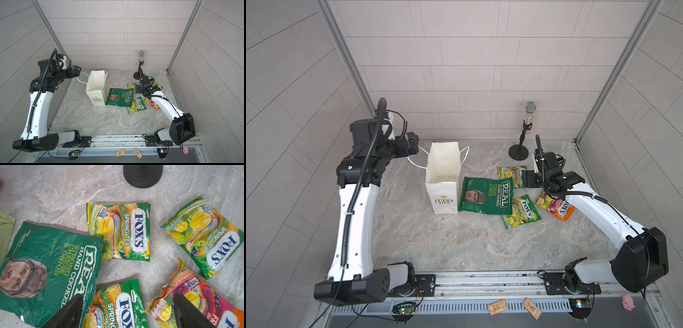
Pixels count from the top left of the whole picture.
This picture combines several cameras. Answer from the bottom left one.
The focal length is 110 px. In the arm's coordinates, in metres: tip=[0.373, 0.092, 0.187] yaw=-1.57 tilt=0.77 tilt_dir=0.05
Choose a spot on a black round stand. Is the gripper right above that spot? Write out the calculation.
Black round stand: pixel (143, 169)
Going straight down, the gripper lands at: (132, 282)
Gap right in the image ≈ 0.031 m
Gap up in the image ≈ 0.276 m
Image right, in the arm's axes = (cos(yaw), sin(yaw)) = (cos(-1.57), sin(-1.57)) = (0.001, -1.000)
Image up, in the arm's axes = (-sin(yaw), cos(yaw)) = (1.000, 0.001)
Move = gap right * image right + gap up * image up = 0.031 * (0.001, -1.000) + 0.276 * (1.000, 0.001) = (0.276, -0.031) m
New position = tip + move = (0.373, 0.092) + (0.276, -0.031) = (0.649, 0.061) m
Distance to move = sqrt(0.276^2 + (-0.031)^2) = 0.278 m
Lined up (within 0.02 m)? 0.278 >= 0.02, so no
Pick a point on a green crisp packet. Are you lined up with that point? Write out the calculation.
Green crisp packet: pixel (46, 266)
Going straight down, the gripper lands at: (132, 282)
Gap right in the image ≈ -0.196 m
Gap up in the image ≈ 0.029 m
Image right, in the arm's axes = (cos(yaw), sin(yaw)) = (cos(-1.57), sin(-1.57)) = (0.001, -1.000)
Image up, in the arm's axes = (-sin(yaw), cos(yaw)) = (1.000, 0.001)
Move = gap right * image right + gap up * image up = -0.196 * (0.001, -1.000) + 0.029 * (1.000, 0.001) = (0.029, 0.196) m
New position = tip + move = (0.373, 0.092) + (0.029, 0.196) = (0.402, 0.288) m
Distance to move = sqrt(0.029^2 + 0.196^2) = 0.198 m
Lined up (within 0.02 m)? 0.198 >= 0.02, so no
